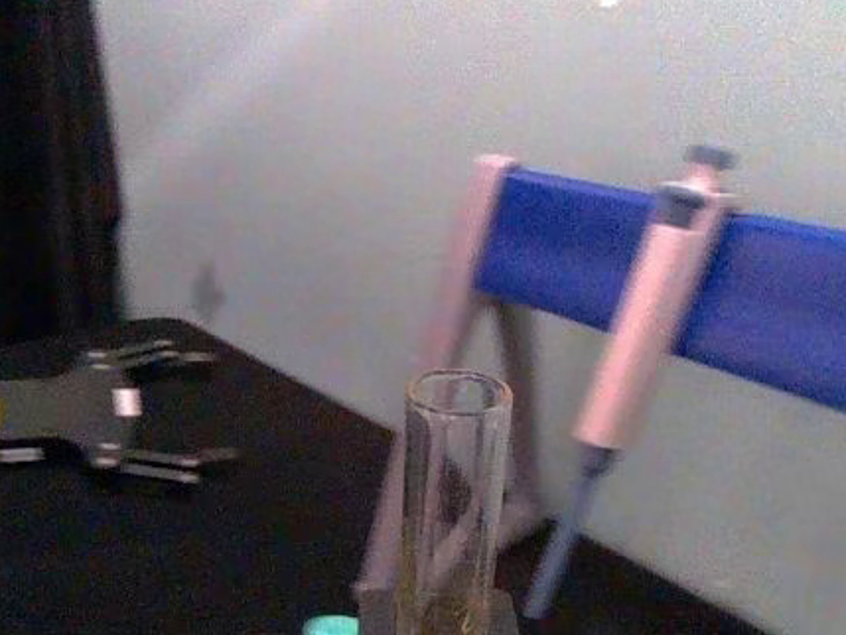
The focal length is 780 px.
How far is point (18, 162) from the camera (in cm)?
94.8
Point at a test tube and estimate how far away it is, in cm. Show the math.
Position in the image: (446, 602)
Opposite edges: (401, 568), (491, 573)
Size in pixels = √((491 - 401)² + (573 - 568)²) = 90 px
Physical size ≈ 1.5 cm
Depth = focal length · physical size / size in pixels = 780 · 1.5 / 90 = 13.0 cm
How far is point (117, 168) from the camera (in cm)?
97.9
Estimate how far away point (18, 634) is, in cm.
44.5
